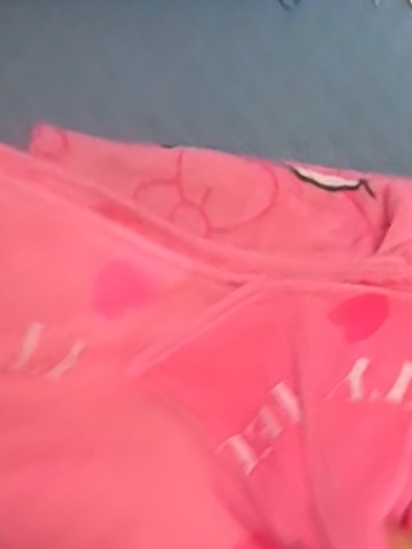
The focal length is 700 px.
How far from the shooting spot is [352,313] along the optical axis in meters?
0.60

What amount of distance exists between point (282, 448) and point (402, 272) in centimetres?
23.8

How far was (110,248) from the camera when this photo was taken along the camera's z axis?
0.61 m

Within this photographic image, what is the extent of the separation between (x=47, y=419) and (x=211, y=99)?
0.51 metres

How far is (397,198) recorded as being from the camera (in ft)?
2.39

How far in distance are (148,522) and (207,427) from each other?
3.68 inches

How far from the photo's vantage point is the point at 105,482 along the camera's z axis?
530 mm

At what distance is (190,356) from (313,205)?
252 millimetres

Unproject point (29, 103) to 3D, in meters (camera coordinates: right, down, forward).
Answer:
(-0.216, -0.206, 0.918)

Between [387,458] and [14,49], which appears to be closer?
[387,458]

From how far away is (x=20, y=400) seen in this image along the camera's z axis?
1.783ft

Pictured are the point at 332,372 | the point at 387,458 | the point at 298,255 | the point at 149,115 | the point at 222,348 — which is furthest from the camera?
the point at 149,115

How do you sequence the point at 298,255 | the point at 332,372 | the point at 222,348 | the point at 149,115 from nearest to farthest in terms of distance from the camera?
the point at 332,372
the point at 222,348
the point at 298,255
the point at 149,115

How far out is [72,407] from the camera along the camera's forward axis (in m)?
0.56

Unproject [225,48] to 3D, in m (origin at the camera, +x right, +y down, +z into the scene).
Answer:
(0.027, -0.281, 0.933)

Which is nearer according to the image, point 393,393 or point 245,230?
point 393,393

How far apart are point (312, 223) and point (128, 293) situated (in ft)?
0.79

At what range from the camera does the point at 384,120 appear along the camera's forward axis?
0.86 meters

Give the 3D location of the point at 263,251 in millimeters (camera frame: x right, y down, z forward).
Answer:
(61, -22, 740)

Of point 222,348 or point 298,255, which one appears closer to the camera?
point 222,348

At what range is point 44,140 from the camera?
798mm

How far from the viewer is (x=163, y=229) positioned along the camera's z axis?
2.279ft

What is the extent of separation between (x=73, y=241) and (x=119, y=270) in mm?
45
